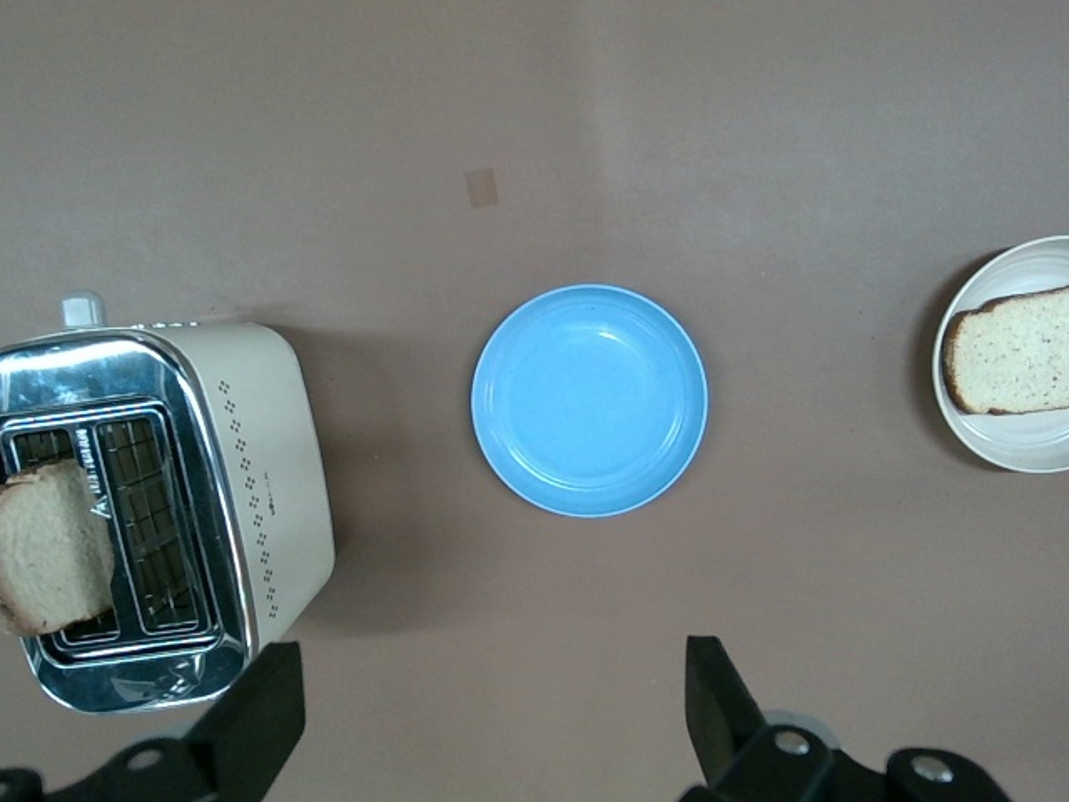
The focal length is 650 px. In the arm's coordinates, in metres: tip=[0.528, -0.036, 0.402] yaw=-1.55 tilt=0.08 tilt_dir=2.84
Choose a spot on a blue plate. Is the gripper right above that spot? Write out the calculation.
Blue plate: at (588, 391)
Where the gripper would land: (539, 403)
Gap right in the picture ≈ 0.042 m
Gap up in the picture ≈ 0.009 m
Picture right, in the arm's axes = (cos(yaw), sin(yaw)) = (cos(-1.55), sin(-1.55)) = (0.021, -1.000)
Picture up, in the arm's axes = (-sin(yaw), cos(yaw)) = (1.000, 0.021)
Move = gap right × picture right + gap up × picture up = 0.042 × (0.021, -1.000) + 0.009 × (1.000, 0.021) = (0.010, -0.042) m
New position = tip + move = (0.528, -0.036) + (0.010, -0.042) = (0.538, -0.078) m
Distance to move = √(0.010² + (-0.042)²) = 0.043 m
Lined up (within 0.02 m)? 0.043 ≥ 0.02, so no
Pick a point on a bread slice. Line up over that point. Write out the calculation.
Bread slice: at (57, 555)
Where the gripper would land: (539, 403)
Gap right in the picture ≈ -0.290 m
Gap up in the picture ≈ -0.058 m
Picture right, in the arm's axes = (cos(yaw), sin(yaw)) = (cos(-1.55), sin(-1.55)) = (0.021, -1.000)
Picture up, in the arm's axes = (-sin(yaw), cos(yaw)) = (1.000, 0.021)
Move = gap right × picture right + gap up × picture up = -0.290 × (0.021, -1.000) + (-0.058) × (1.000, 0.021) = (-0.064, 0.289) m
New position = tip + move = (0.528, -0.036) + (-0.064, 0.289) = (0.464, 0.253) m
Distance to move = √((-0.064)² + 0.289²) = 0.296 m
Lined up before the move (within 0.02 m)? 0.296 ≥ 0.02, so no
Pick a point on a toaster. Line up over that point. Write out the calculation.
Toaster: at (184, 418)
Where the gripper would land: (539, 403)
Gap right in the picture ≈ -0.211 m
Gap up in the picture ≈ 0.022 m, after correcting for the viewing angle (in raw pixels, the point is below the landing spot)
Picture right, in the arm's axes = (cos(yaw), sin(yaw)) = (cos(-1.55), sin(-1.55)) = (0.021, -1.000)
Picture up, in the arm's axes = (-sin(yaw), cos(yaw)) = (1.000, 0.021)
Move = gap right × picture right + gap up × picture up = -0.211 × (0.021, -1.000) + 0.022 × (1.000, 0.021) = (0.018, 0.211) m
New position = tip + move = (0.528, -0.036) + (0.018, 0.211) = (0.546, 0.175) m
Distance to move = √(0.018² + 0.211²) = 0.212 m
Lined up before the move (within 0.02 m)? 0.212 ≥ 0.02, so no
